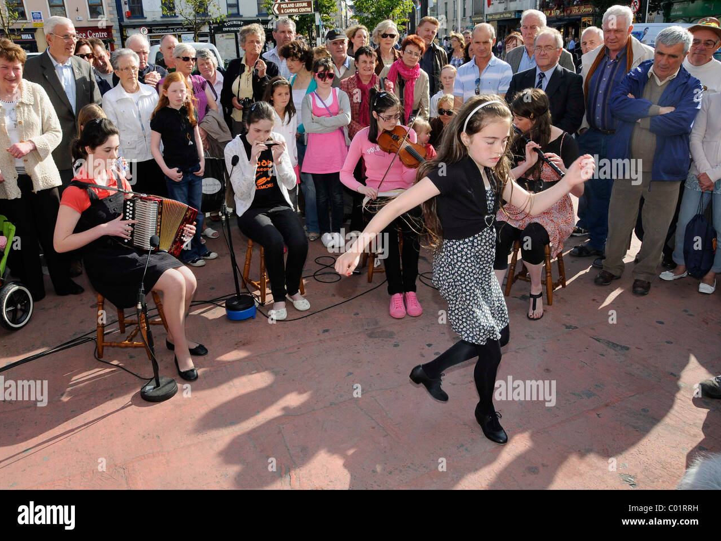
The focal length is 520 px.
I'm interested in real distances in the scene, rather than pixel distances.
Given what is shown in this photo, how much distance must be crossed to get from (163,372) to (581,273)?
3.91 meters

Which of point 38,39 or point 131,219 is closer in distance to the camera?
point 131,219

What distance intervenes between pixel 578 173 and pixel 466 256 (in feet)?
2.28

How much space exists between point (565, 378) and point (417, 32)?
5.19 m

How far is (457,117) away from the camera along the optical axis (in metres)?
2.83

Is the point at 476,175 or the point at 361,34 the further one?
the point at 361,34

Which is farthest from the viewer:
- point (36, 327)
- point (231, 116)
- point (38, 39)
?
point (38, 39)

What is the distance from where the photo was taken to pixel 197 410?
324 centimetres

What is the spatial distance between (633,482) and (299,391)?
1.94 meters

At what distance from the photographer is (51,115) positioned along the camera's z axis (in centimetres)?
461

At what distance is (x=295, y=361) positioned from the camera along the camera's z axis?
374 cm

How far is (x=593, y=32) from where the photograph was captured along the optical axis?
6080 mm

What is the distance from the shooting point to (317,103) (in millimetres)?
5404

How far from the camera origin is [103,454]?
2880mm

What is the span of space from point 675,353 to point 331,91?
393cm

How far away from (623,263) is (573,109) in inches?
61.3

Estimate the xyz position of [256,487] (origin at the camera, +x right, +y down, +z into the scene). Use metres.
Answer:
(-0.53, 1.09, 2.63)

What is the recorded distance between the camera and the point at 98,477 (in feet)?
8.91

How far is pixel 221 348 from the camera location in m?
3.96

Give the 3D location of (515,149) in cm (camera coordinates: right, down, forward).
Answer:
(128, -100, 433)

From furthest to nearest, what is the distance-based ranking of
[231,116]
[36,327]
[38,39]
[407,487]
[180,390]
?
1. [38,39]
2. [231,116]
3. [36,327]
4. [180,390]
5. [407,487]

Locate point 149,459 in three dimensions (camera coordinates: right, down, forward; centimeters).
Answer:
(-114, 102, 282)

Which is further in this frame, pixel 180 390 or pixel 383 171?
pixel 383 171
